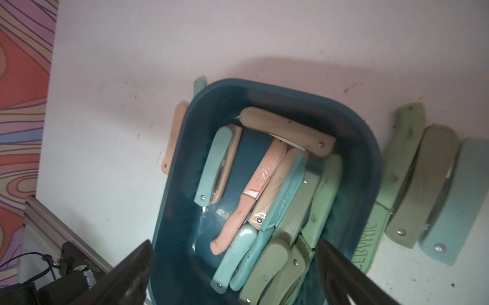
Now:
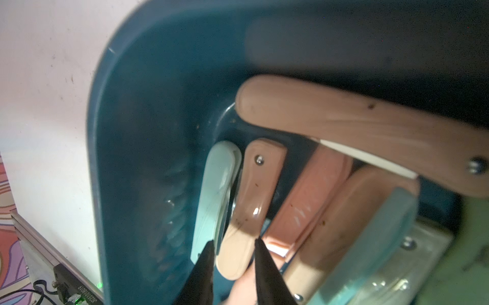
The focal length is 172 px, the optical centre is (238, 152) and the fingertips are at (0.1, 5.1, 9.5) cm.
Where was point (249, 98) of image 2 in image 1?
[245, 115]
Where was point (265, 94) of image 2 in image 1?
[252, 114]
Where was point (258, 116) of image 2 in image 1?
[248, 122]
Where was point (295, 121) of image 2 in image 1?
[263, 125]
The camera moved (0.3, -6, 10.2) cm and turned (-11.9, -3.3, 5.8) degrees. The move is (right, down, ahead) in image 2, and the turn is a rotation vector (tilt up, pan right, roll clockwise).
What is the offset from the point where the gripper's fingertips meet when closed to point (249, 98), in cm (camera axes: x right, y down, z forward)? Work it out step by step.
Match in image 1: (245, 115)
Lens distortion: small, but non-square pixels can throw off triangulation
Estimated depth ≈ 8.0 cm
Right of the camera ≈ 0.5 cm
Down from the camera ≈ -2.3 cm
From the fingertips = (right, down, depth) − fingertips = (0.5, -2.3, 8.0) − (0.1, 5.1, 9.5) = (0.4, -7.4, -1.5) cm
Between the fingers? no
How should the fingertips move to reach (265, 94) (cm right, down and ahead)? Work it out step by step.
Match in image 1: (252, 114)
Lens distortion: small, but non-square pixels can throw off triangulation
Estimated depth ≈ 7.7 cm
Right of the camera ≈ 1.2 cm
Down from the camera ≈ -2.4 cm
From the fingertips = (right, down, depth) − fingertips = (1.2, -2.4, 7.7) − (0.1, 5.1, 9.5) = (1.1, -7.5, -1.8) cm
Between the fingers? no
